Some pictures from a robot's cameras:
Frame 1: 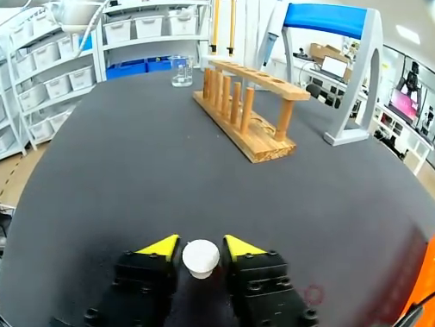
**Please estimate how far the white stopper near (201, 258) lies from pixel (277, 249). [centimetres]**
7.1 centimeters

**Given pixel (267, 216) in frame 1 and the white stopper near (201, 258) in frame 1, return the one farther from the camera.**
pixel (267, 216) in frame 1

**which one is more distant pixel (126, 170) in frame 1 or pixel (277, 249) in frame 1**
pixel (126, 170) in frame 1

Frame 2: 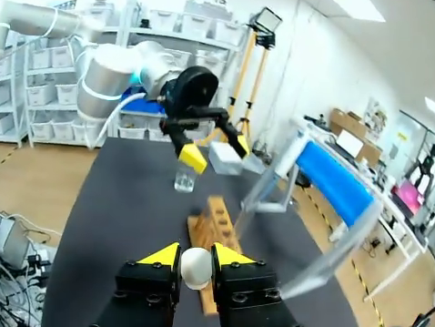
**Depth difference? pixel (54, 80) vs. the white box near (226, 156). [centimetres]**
91.8 centimeters

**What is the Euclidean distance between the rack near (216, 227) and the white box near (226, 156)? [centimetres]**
36.8 centimeters

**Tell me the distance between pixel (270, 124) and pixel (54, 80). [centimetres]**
314.3 centimeters

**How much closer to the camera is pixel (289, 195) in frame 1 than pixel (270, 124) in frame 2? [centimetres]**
265.9 centimeters

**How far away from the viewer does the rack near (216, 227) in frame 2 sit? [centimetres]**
36.4 centimeters

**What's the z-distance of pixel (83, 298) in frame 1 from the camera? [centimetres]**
7.5 centimeters

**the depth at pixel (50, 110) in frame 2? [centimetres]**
170.1 centimeters

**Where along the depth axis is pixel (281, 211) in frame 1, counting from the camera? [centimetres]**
15.7 centimeters

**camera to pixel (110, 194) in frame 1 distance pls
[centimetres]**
15.6 centimeters

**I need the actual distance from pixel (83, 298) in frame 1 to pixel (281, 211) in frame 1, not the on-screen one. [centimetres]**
18.1 centimeters

